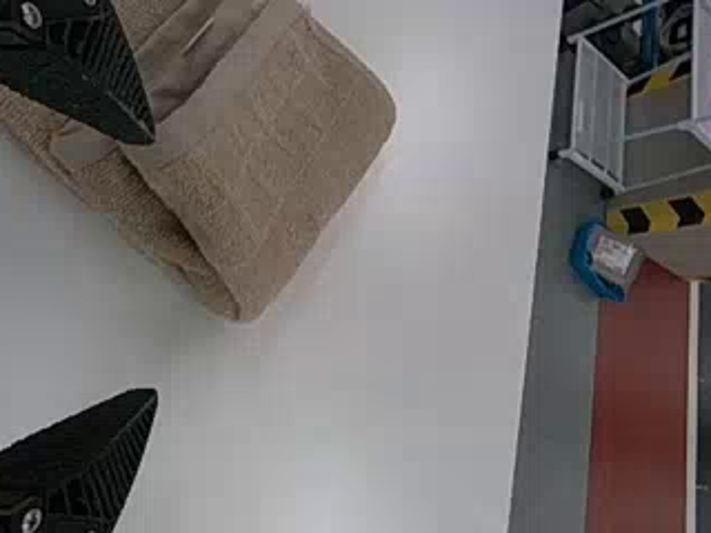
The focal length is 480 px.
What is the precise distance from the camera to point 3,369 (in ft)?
0.70

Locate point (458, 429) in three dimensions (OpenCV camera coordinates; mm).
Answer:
(79, 125, 372)

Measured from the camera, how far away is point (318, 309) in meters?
0.31

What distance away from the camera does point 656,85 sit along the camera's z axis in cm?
210.2

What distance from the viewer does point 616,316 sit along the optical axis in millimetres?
2121

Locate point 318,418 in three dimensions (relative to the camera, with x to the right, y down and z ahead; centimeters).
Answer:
(-2.3, 9.6, 30.4)

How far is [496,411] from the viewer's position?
397 millimetres

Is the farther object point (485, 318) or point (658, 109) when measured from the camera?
point (658, 109)

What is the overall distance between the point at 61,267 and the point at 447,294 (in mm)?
262

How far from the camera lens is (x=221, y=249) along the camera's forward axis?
231 millimetres

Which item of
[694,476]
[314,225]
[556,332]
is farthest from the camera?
[694,476]

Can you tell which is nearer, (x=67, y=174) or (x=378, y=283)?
(x=67, y=174)

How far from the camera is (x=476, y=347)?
39.2cm

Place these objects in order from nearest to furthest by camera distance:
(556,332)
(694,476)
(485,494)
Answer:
(485,494) → (556,332) → (694,476)

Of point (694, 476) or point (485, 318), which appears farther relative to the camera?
point (694, 476)

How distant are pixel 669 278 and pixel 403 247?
8.558 ft

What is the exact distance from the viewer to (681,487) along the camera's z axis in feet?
7.55

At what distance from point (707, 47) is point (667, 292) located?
121.6 centimetres

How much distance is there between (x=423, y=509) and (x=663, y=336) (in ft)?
8.12

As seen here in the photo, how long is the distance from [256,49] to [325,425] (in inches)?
8.95

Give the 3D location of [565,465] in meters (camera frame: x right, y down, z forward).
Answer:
(0.777, 0.738, 1.796)

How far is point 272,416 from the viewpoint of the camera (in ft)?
0.94

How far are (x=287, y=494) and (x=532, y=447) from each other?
5.344 feet
